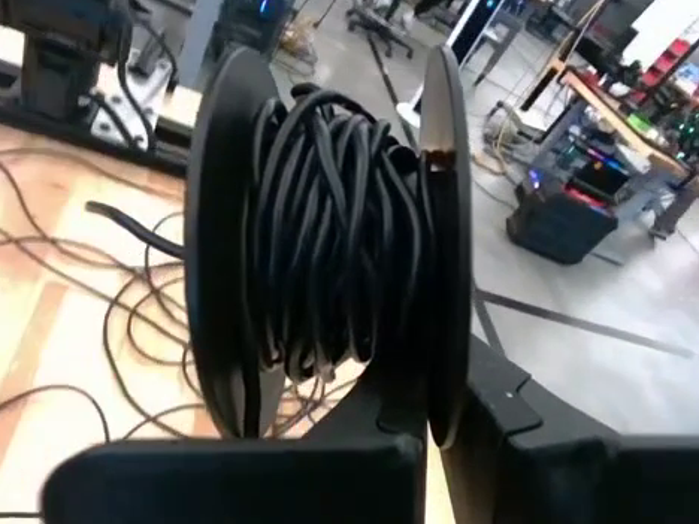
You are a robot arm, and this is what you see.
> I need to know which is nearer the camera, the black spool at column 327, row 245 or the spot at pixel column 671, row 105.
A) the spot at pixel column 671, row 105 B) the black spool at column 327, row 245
B)
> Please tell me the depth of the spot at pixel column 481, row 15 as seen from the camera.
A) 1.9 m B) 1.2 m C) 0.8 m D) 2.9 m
D)
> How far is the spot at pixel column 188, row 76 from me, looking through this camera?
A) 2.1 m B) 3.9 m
A)
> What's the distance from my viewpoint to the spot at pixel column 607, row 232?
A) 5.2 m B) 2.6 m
B)
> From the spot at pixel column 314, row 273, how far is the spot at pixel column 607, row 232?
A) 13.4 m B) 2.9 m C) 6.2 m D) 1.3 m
B)
